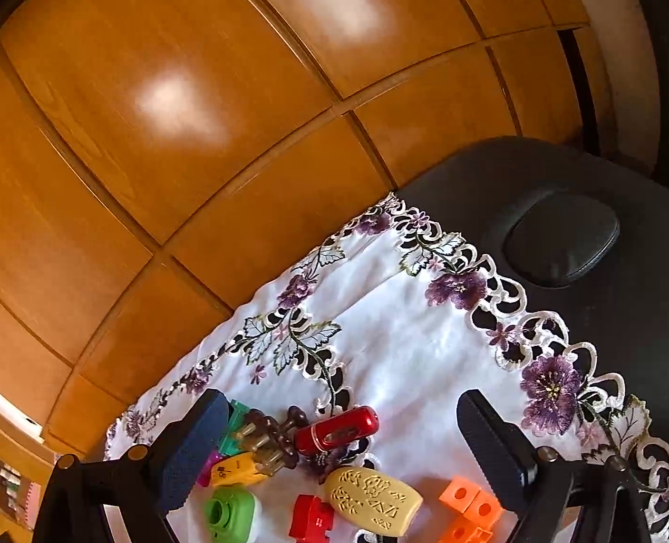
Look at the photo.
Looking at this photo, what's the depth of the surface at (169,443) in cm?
6.5 cm
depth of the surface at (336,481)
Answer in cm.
16.2 cm
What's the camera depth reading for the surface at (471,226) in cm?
30.2 cm
